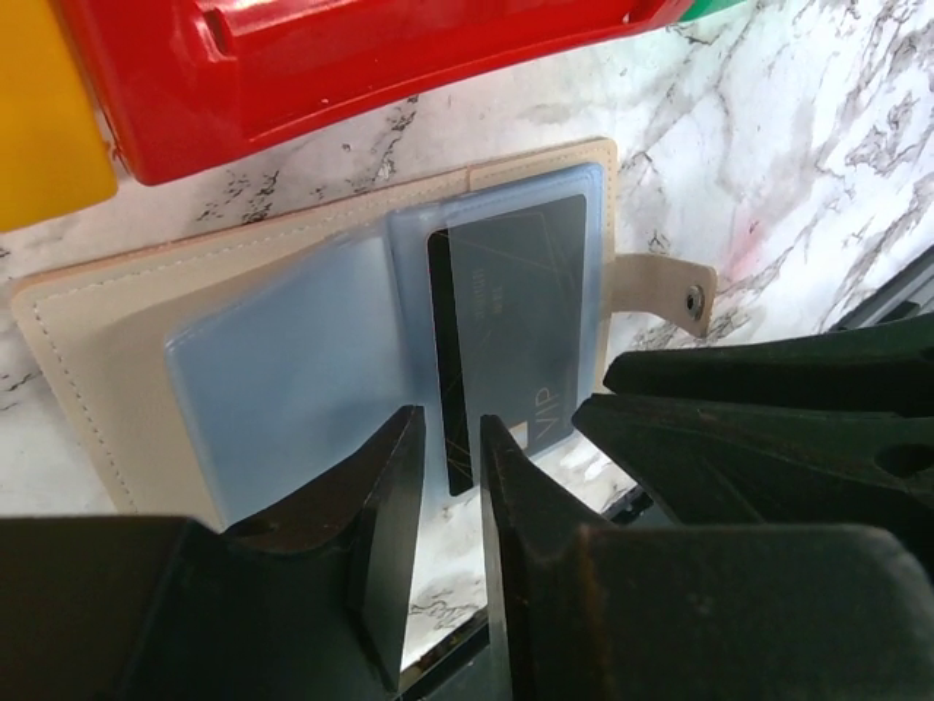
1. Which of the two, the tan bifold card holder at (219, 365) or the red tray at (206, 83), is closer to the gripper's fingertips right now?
The tan bifold card holder
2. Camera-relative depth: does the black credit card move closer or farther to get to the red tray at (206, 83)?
Closer
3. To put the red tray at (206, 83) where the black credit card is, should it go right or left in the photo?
Right
